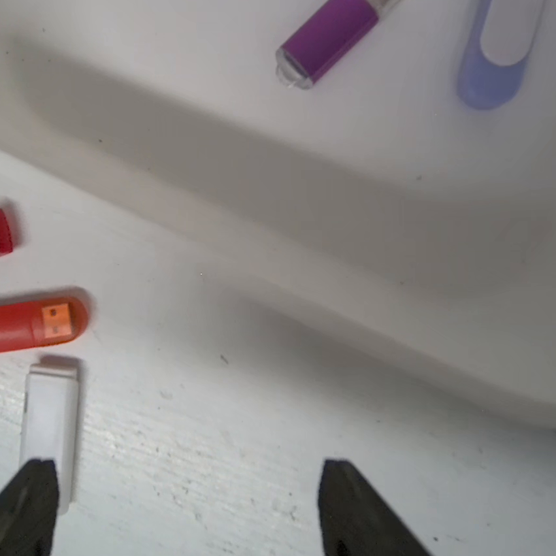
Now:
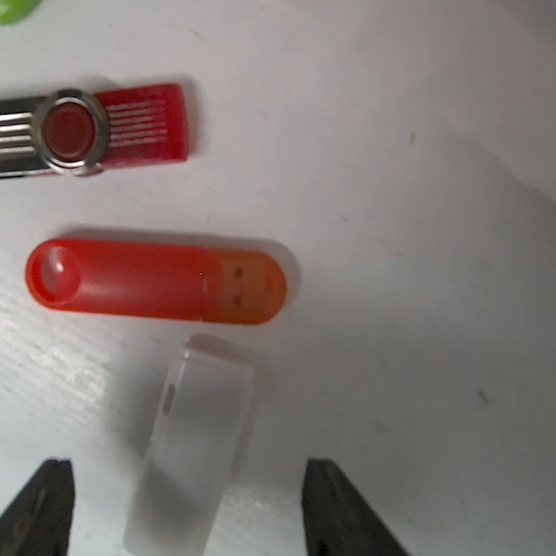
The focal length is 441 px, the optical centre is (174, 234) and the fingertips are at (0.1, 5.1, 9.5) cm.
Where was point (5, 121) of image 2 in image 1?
out of view
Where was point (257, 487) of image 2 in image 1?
[98, 450]
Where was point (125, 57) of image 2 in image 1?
out of view
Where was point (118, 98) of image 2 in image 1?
out of view
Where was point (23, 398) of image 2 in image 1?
out of view
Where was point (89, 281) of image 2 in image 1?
out of view
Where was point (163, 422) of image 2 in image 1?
[26, 417]
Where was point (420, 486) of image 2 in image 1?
[198, 427]
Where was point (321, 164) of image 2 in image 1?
[94, 234]
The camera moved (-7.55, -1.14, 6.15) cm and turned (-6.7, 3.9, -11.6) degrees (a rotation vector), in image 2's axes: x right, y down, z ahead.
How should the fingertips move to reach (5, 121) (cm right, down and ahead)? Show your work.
Same point in image 1: out of view, so can't triangulate
Depth by eye ≈ 10.5 cm
Right of the camera ≈ -4.0 cm
Down from the camera ≈ -2.5 cm
Offset = (right, down, depth) − fingertips = (-4.0, -2.5, 10.5) − (0.1, 5.1, 9.5) = (-4.1, -7.6, 1.0) cm
Would the fingertips close on that exact spot? no
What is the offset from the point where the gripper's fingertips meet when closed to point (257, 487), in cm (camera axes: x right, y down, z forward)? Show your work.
Same point in image 1: (98, 450)
Lens distortion: small
Without the rotation = (98, 450) rotated by (6.7, -3.9, 11.6) degrees = (35, 371)
Parallax in x = 35 − 257 = -222 px
Pixels from centre = 35 − 174 = -139 px
Depth = (focal length × move right − pixels from centre × move ahead) / parallax = (441 × (-7.55) − (-139) × 6.15) / (-222) = (-3329.55 − (-854.85)) / (-222) = -2474.7 / (-222) = 11.1 cm
Right of the camera ≈ 2.1 cm
Down from the camera ≈ 5.9 cm
Offset = (right, down, depth) − fingertips = (2.1, 5.9, 11.1) − (0.1, 5.1, 9.5) = (2.0, 0.8, 1.6) cm
Would the fingertips close on that exact spot? maybe
